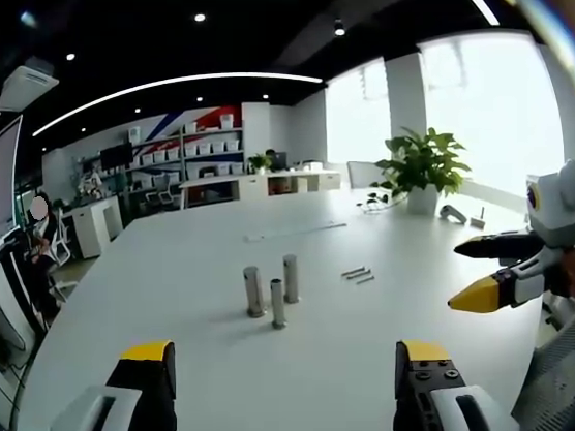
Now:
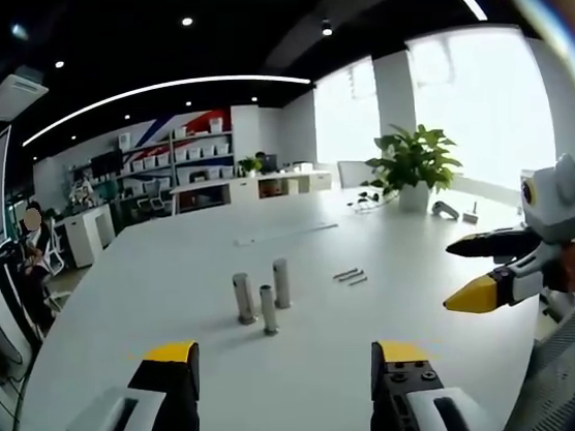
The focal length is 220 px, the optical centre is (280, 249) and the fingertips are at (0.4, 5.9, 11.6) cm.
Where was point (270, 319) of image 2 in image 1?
[279, 313]
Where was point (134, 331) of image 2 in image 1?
[141, 322]
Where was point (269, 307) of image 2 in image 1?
[278, 301]
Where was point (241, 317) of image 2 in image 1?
[250, 310]
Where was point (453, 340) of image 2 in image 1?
[457, 341]
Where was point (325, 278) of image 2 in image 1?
[333, 275]
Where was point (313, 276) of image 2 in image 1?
[321, 273]
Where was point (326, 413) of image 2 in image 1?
[334, 409]
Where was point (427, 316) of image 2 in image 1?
[433, 316]
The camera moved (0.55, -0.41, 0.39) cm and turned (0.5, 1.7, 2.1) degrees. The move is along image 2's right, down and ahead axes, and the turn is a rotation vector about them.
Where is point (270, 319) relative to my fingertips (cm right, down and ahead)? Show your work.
In image 1: (279, 313)
Lens distortion: small
Without the rotation = (279, 313) rotated by (-0.5, -1.7, -2.1) degrees = (275, 315)
Disparity in x = 275 − 270 = 5 px, too small to triangulate
Depth ≈ 24.3 cm
Right of the camera ≈ -1.1 cm
Down from the camera ≈ 8.1 cm
From the fingertips = (right, down, depth) − fingertips = (-1.1, 8.1, 24.3) − (0.4, 5.9, 11.6) = (-1.5, 2.2, 12.7) cm
Between the fingers? no
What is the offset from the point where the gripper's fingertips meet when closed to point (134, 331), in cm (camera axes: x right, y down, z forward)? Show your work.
In image 1: (141, 322)
Lens distortion: too large to triangulate
Depth ≈ 24.6 cm
Right of the camera ≈ -20.6 cm
Down from the camera ≈ 11.6 cm
From the fingertips = (right, down, depth) − fingertips = (-20.6, 11.6, 24.6) − (0.4, 5.9, 11.6) = (-21.0, 5.7, 13.0) cm
Between the fingers? no
